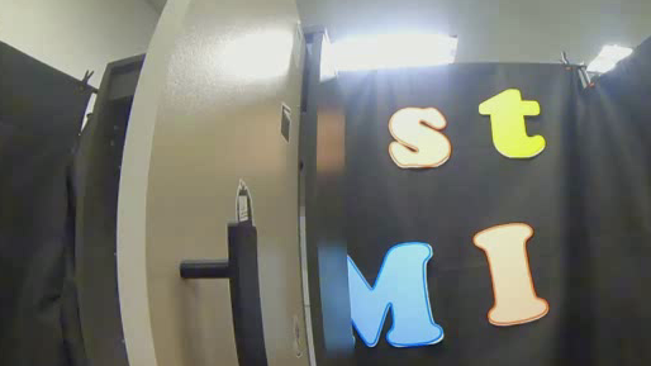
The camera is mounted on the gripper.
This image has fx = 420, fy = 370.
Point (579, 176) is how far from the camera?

Looks like 92.6 centimetres.

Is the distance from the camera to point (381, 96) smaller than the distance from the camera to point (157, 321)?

No.

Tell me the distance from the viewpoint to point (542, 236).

It's 89.0 centimetres away.

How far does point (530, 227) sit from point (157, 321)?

Approximately 96.3 centimetres.

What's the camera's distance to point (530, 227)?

Close to 90.6 centimetres.

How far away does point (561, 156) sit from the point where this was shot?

Somewhere near 96.2 centimetres.

